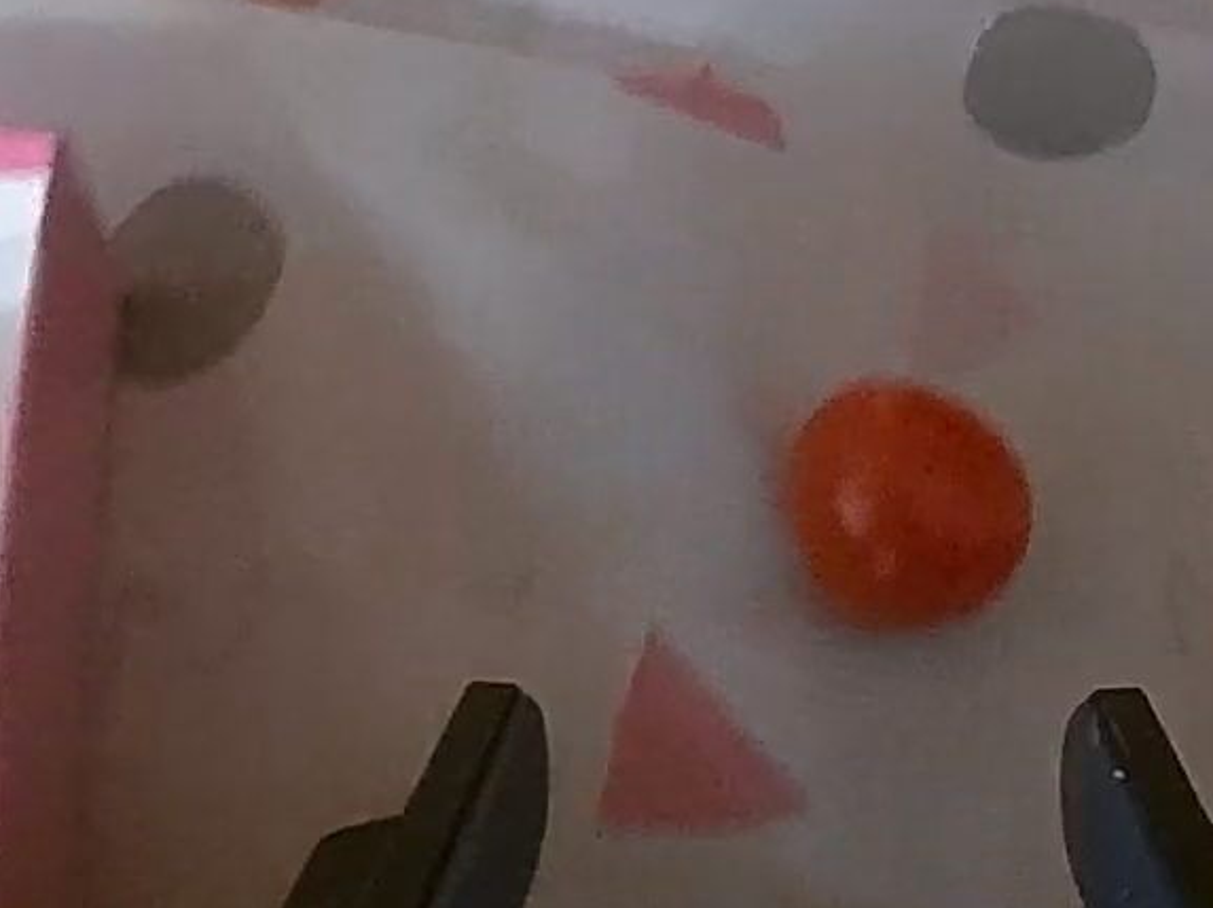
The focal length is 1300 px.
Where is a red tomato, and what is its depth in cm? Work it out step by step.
Pixel: (909, 506)
Endpoints: (865, 379), (946, 624)
Apparent size = √((946 − 865)² + (624 − 379)²) = 258 px
Real size ≈ 3.0 cm
Depth = focal length × real size / apparent size = 1300 × 3.0 / 258 = 15.1 cm
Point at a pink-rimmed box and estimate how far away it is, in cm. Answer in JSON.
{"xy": [51, 485], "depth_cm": 12.3}
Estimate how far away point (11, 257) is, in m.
0.14
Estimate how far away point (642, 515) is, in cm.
15.6
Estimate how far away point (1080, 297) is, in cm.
19.1
